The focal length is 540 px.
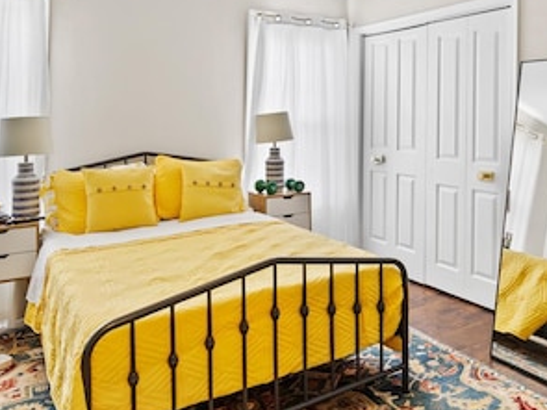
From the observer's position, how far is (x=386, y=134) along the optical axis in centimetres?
490

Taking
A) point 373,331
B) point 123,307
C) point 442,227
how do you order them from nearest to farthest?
1. point 123,307
2. point 373,331
3. point 442,227

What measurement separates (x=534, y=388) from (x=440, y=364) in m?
0.52

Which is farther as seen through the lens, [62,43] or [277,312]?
[62,43]

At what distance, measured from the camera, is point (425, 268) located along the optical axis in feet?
15.0

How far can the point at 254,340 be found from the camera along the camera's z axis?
7.83 feet

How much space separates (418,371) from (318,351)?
817mm

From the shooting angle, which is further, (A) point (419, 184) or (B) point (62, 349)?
(A) point (419, 184)

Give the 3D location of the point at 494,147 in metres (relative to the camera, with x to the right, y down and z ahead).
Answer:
(1.62, -0.42, 3.86)

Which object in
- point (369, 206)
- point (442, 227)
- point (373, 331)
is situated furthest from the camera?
point (369, 206)

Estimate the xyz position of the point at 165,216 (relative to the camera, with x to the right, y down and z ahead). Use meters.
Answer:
(-0.77, 0.08, 4.02)

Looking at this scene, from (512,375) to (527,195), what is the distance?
3.50 ft

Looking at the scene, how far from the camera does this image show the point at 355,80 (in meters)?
5.13

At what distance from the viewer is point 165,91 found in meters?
4.36

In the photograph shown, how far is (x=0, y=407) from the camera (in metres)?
2.85

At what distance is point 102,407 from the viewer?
81.4 inches

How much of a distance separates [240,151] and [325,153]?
0.83 m

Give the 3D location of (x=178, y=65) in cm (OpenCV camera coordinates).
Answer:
(-75, -112, 440)

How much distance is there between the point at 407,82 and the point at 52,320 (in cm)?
334

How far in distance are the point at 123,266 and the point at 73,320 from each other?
0.61 m

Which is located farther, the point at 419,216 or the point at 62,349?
the point at 419,216

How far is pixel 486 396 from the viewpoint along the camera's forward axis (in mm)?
2778

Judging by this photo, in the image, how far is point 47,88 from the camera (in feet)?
12.7
